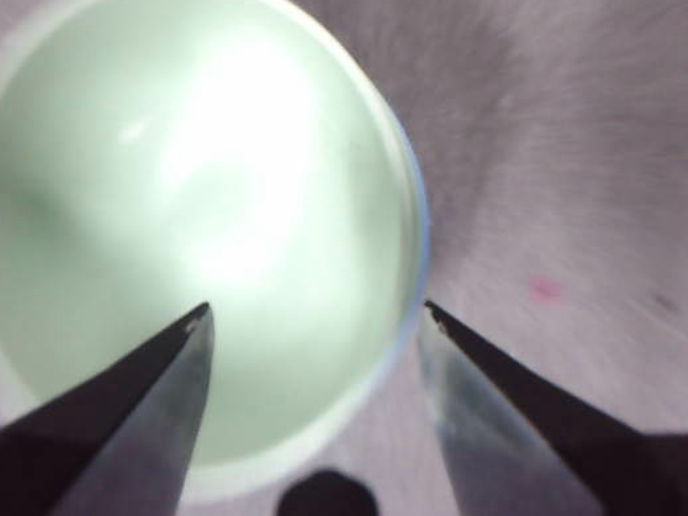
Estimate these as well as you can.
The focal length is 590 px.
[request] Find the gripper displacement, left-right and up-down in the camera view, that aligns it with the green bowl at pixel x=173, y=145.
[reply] left by 0.054 meters, up by 0.012 meters
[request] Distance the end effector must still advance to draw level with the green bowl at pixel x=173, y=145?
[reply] ~0.100 meters
